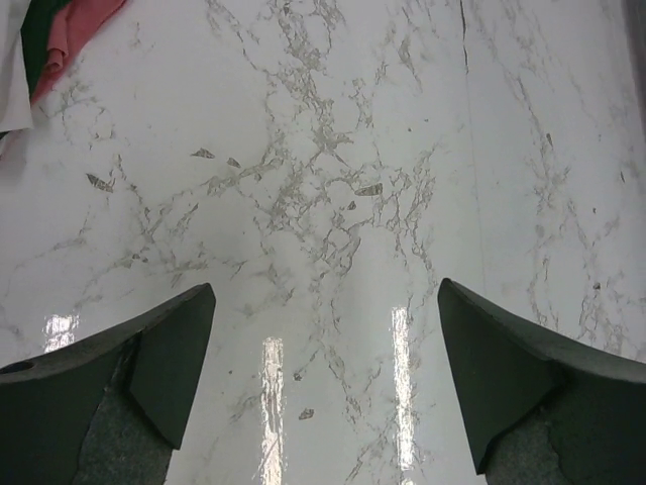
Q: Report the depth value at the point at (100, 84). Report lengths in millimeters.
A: 238
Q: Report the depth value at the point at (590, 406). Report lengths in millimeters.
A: 64
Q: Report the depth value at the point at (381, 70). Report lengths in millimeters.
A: 333
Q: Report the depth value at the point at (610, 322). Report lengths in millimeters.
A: 411
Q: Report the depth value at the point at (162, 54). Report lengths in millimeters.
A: 257
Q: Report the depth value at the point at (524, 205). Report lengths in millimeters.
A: 382
